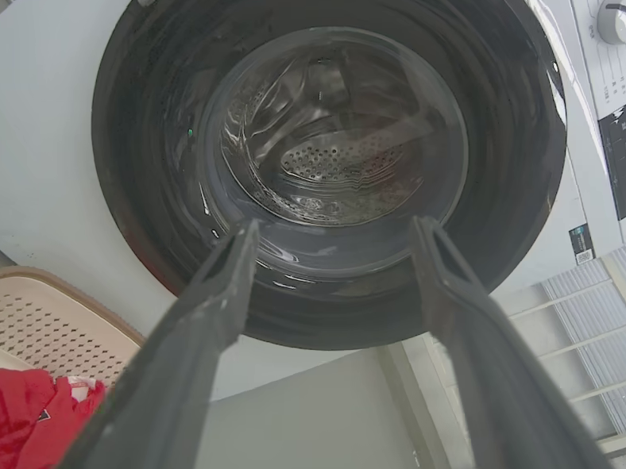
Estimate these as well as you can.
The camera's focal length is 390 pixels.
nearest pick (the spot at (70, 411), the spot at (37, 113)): the spot at (37, 113)
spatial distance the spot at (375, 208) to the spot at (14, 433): 49.4 cm
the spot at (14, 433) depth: 45.2 cm
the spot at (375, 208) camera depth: 54.1 cm
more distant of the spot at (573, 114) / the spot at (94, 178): the spot at (94, 178)
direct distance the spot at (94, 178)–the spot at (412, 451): 164.7 cm
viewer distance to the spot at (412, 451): 163.8 cm
